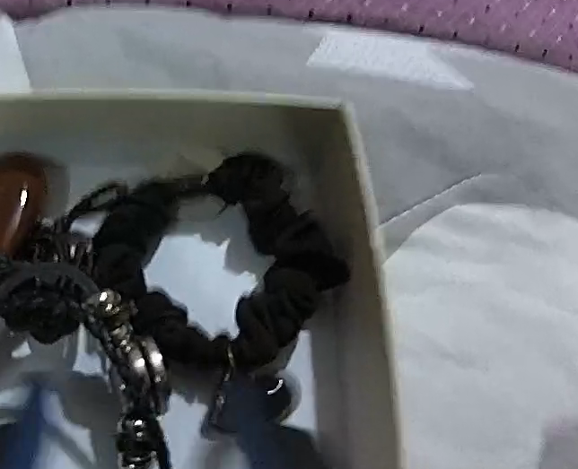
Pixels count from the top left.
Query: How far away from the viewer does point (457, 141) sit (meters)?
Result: 0.203 meters
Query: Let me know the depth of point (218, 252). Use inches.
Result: 6.3 inches
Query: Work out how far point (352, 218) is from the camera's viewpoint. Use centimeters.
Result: 14.6 centimeters
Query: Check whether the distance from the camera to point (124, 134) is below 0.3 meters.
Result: Yep
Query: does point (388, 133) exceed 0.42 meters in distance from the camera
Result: Nope
